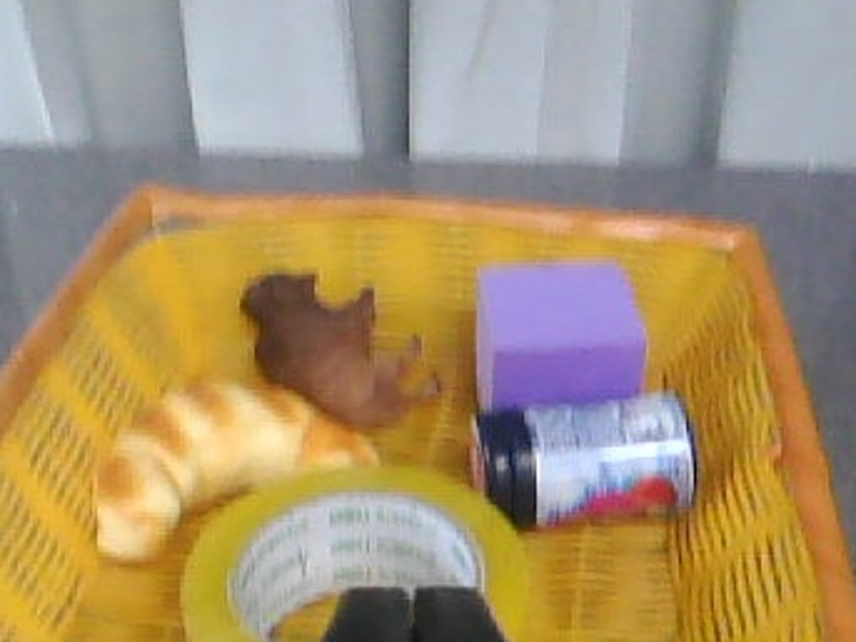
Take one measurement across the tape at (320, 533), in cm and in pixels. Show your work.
True size ≈ 10.9 cm
Edge pixels: (186, 637), (506, 522)
Apparent size = √((506 − 186)² + (637 − 522)²) = 340 px
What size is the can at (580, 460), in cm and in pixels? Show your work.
True size ≈ 8.1 cm
Edge pixels: (472, 472), (695, 449)
Apparent size = √((695 − 472)² + (472 − 449)²) = 224 px
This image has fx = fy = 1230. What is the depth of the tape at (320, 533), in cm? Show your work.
Depth = focal length × true size ÷ apparent size = 1230 × 10.9 ÷ 340 = 39.4 cm
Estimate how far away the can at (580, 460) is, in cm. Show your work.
Depth = focal length × true size ÷ apparent size = 1230 × 8.1 ÷ 224 = 44.5 cm
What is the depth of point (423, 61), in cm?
67.7
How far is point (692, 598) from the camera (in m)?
0.43
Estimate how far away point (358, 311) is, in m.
0.52
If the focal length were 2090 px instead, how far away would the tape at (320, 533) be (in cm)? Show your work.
Depth = focal length × true size ÷ apparent size = 2090 × 10.9 ÷ 340 = 67.0 cm
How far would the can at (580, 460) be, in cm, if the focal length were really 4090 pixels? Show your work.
Depth = focal length × true size ÷ apparent size = 4090 × 8.1 ÷ 224 = 147.9 cm
